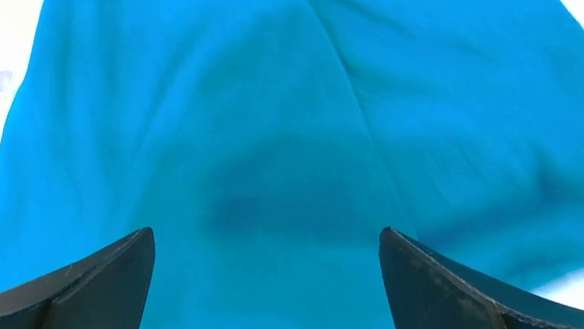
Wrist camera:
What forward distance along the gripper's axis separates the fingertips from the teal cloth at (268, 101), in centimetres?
5.3 centimetres.

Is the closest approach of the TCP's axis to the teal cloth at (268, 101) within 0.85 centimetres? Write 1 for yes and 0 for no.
0

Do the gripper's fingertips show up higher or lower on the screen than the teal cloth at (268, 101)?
Lower.

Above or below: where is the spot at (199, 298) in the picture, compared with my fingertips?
Below.

